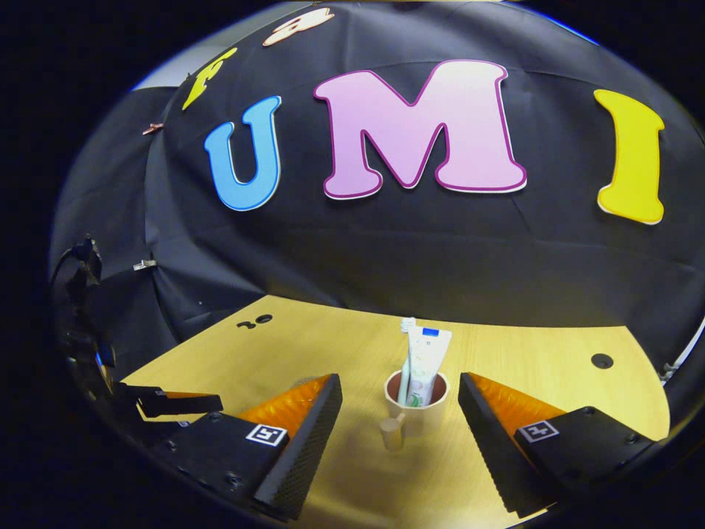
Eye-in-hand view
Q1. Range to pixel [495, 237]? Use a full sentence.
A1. The camera is separated from pixel [495, 237] by 35.5 cm.

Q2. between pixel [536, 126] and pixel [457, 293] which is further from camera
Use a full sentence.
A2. Seen from the camera, of pixel [536, 126] and pixel [457, 293] the further one is pixel [457, 293].

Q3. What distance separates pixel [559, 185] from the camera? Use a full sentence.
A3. Along the camera's viewing axis, pixel [559, 185] is 25.3 cm out.

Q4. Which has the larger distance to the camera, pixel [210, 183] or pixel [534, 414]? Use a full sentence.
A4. Looking at pixel [210, 183] and pixel [534, 414], the one further back is pixel [210, 183].

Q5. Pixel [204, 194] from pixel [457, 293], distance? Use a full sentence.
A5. The distance separating pixel [204, 194] and pixel [457, 293] is roughly 80.2 cm.

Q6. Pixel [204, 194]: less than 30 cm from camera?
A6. nope

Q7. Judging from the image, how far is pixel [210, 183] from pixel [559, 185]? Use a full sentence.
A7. distance from pixel [210, 183] to pixel [559, 185] is roughly 84.6 cm

